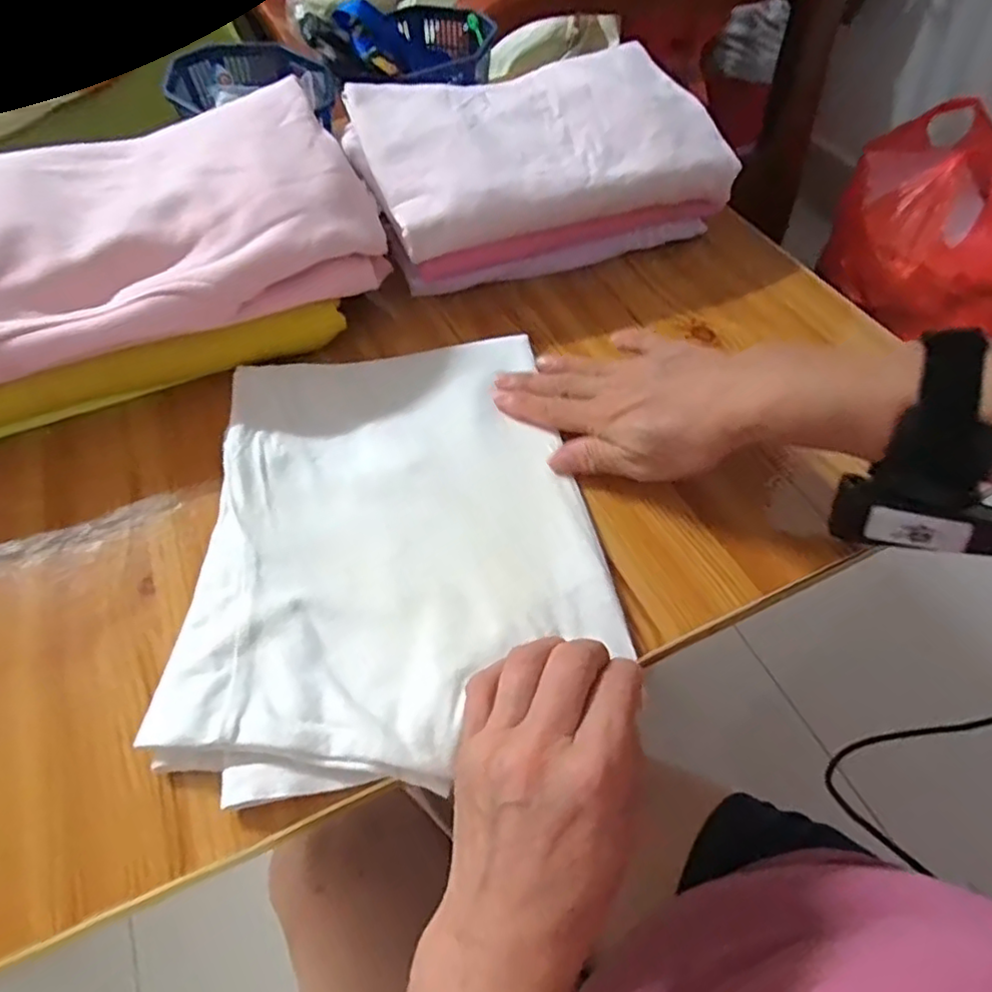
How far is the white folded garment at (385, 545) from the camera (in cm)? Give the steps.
Opposite edges: (168, 658), (634, 654)
Actual size: about 25.0 cm
Apparent size = sqrt((634 - 168)^2 + (658 - 654)^2) = 466 px
Focal length: about 630 px
Distance from the camera = focal length * actual size / apparent size = 630 * 25.0 / 466 = 33.8 cm
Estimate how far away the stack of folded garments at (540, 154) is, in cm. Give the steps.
Opposite edges: (373, 191), (726, 141)
Actual size: about 27.9 cm
Apparent size = sqrt((726 - 373)^2 + (191 - 141)^2) = 357 px
Distance from the camera = focal length * actual size / apparent size = 630 * 27.9 / 357 = 49.2 cm
